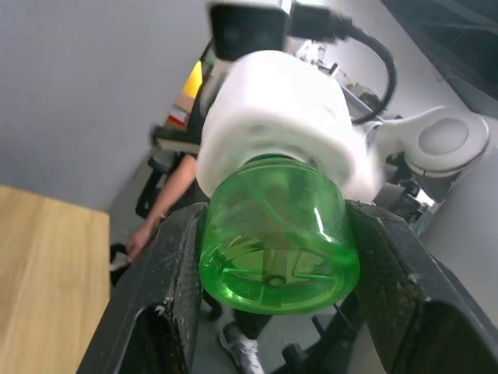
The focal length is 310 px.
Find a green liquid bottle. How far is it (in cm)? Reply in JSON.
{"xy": [275, 238], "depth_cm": 7.8}
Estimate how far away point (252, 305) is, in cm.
9.4
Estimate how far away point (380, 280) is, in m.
0.07
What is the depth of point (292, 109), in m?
0.10
